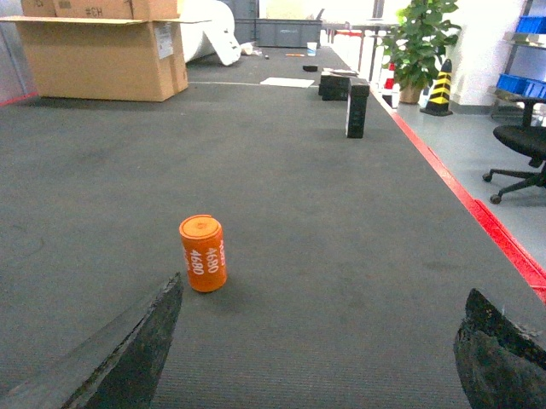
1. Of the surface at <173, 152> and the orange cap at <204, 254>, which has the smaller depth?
the orange cap at <204, 254>
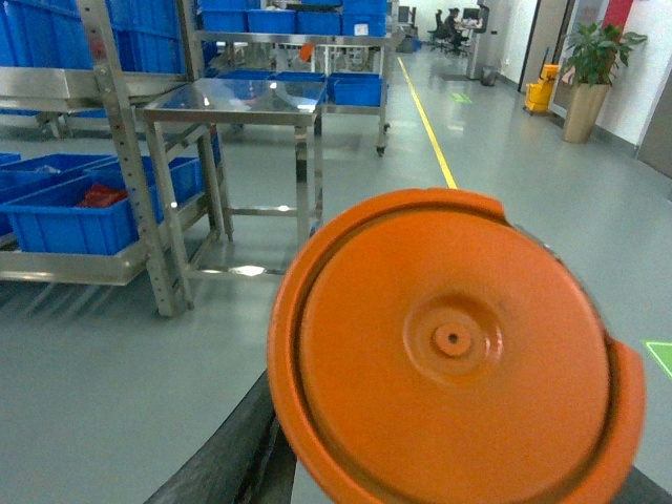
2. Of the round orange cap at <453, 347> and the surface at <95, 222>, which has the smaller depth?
the round orange cap at <453, 347>
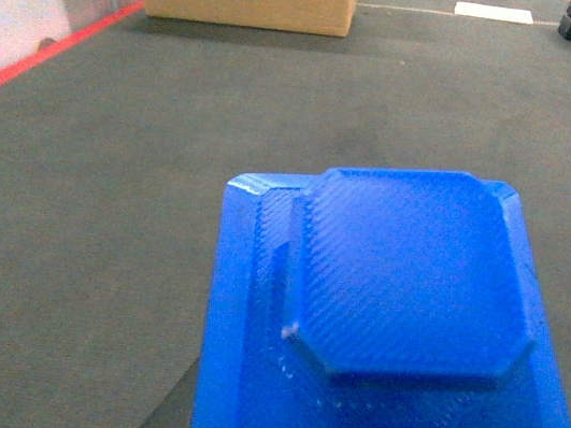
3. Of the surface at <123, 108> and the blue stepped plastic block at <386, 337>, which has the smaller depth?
the blue stepped plastic block at <386, 337>
